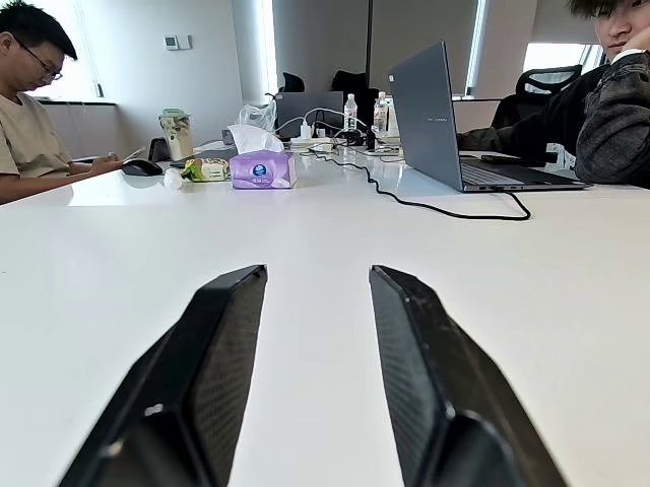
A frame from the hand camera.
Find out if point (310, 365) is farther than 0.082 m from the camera Yes
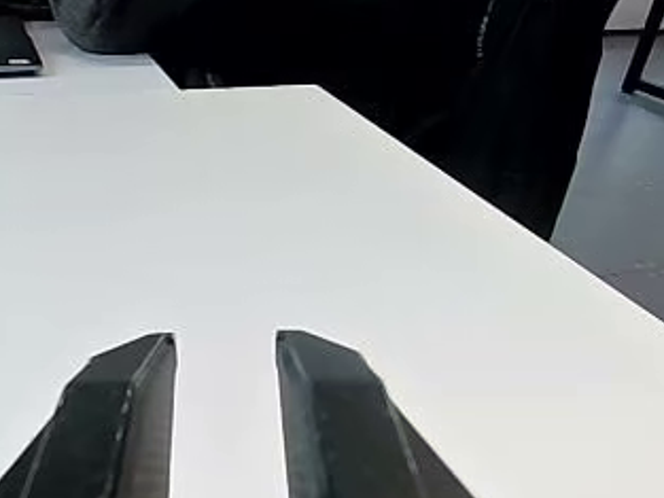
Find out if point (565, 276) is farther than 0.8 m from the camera No
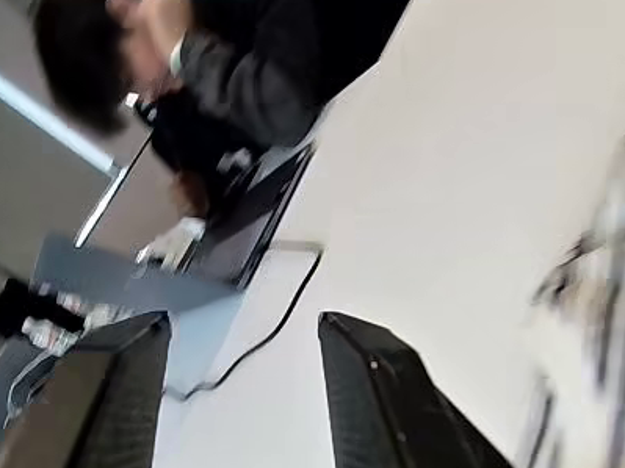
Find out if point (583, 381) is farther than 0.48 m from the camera No
